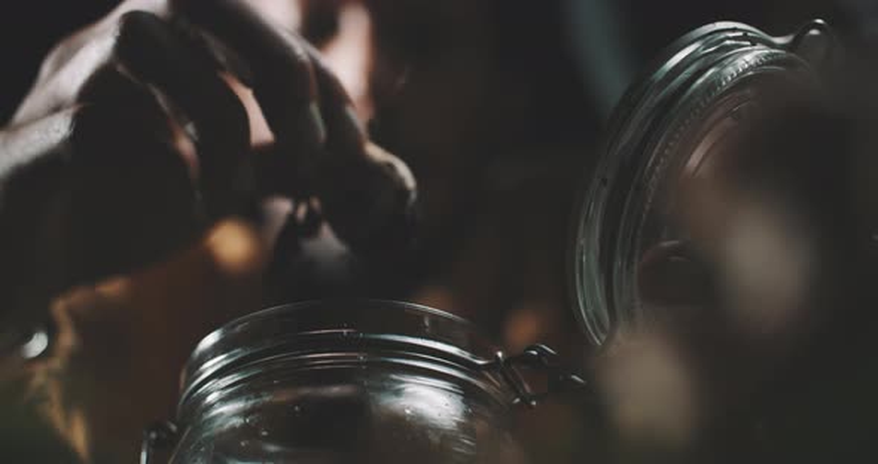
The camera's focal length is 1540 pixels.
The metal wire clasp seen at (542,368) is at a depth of 17.8in.
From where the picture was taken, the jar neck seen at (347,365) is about 17.0in away.
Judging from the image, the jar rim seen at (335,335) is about 3.4in long.
